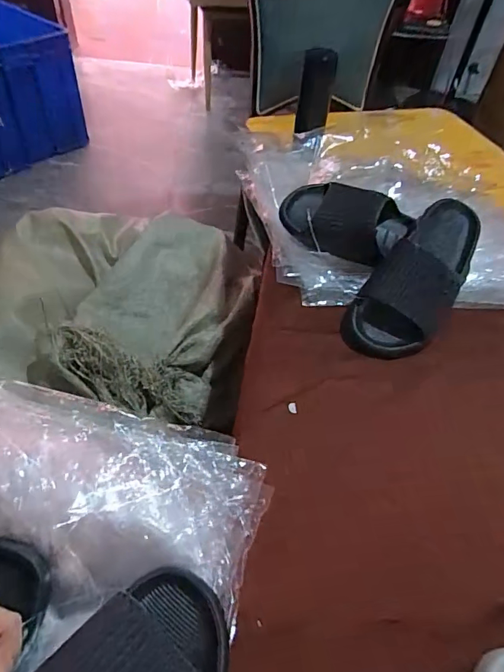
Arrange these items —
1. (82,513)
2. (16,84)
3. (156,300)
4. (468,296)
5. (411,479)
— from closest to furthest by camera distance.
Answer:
(82,513) → (411,479) → (468,296) → (156,300) → (16,84)

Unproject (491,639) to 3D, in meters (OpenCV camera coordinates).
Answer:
(0.199, 0.253, 0.365)

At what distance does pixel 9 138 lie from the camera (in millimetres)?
1966

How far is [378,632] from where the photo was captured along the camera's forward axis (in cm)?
36.5

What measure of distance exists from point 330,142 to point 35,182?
140.7 centimetres

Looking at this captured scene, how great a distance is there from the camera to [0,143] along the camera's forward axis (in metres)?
1.98

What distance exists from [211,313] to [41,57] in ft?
4.89

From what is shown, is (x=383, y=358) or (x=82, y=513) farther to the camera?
(x=383, y=358)

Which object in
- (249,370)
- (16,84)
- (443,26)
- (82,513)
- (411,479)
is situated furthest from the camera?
(443,26)

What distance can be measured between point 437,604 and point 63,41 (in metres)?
2.04

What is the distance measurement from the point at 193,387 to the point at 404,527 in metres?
0.43

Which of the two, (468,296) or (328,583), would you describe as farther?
(468,296)

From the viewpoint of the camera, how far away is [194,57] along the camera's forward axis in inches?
88.06

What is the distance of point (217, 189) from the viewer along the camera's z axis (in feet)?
5.91

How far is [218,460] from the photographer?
0.38m

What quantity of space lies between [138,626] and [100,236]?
865 millimetres

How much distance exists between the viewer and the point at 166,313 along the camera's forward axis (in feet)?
3.11

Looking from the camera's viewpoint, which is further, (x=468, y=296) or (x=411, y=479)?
(x=468, y=296)

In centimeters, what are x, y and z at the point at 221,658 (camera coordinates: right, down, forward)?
(-2.1, 22.5, 30.5)

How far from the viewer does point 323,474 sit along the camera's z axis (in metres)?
0.46

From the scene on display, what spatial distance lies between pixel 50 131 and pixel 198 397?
1.76 m

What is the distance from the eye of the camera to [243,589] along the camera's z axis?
38.2 centimetres

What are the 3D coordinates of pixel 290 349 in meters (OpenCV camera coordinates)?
(0.048, 0.017, 0.553)
